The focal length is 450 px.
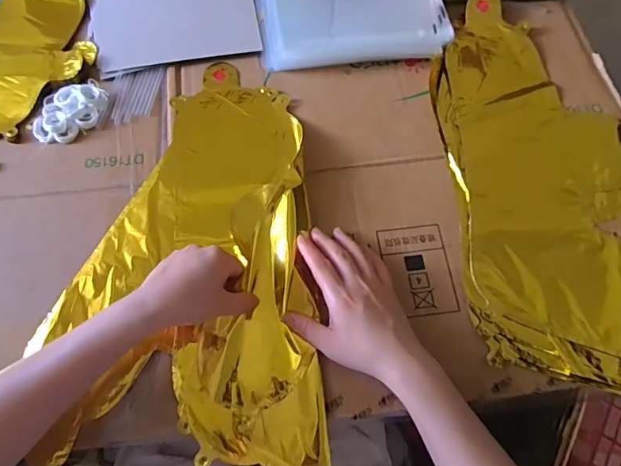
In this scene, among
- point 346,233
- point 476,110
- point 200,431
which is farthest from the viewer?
point 476,110

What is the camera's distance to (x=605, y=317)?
459 millimetres

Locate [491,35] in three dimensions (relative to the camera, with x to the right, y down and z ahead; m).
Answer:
(0.222, -0.243, 0.568)

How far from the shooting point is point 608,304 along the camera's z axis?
1.521ft

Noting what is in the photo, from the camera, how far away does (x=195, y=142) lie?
19.54 inches

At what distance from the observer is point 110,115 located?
0.502m

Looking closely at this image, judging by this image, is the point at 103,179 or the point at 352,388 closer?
the point at 352,388

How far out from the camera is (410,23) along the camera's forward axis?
546 millimetres

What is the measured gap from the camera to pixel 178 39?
0.548 meters

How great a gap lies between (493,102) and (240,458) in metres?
0.463

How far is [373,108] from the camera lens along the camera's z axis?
0.527 metres

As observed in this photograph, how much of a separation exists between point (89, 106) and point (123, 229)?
158 mm

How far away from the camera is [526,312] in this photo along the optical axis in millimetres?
458

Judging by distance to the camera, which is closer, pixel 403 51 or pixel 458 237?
pixel 458 237

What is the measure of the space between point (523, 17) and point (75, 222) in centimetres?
59.4

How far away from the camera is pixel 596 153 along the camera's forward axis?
0.519 metres

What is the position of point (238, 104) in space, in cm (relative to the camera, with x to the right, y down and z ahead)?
(-8.4, -15.0, 51.5)

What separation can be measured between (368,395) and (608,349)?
9.09 inches

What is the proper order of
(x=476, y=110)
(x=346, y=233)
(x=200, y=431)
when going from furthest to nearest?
(x=476, y=110)
(x=346, y=233)
(x=200, y=431)

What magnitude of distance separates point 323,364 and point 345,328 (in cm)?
6.1

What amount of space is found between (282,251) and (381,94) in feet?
0.764

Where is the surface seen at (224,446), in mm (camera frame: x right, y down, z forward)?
(-78, 190, 403)

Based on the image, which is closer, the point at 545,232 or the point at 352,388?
the point at 352,388
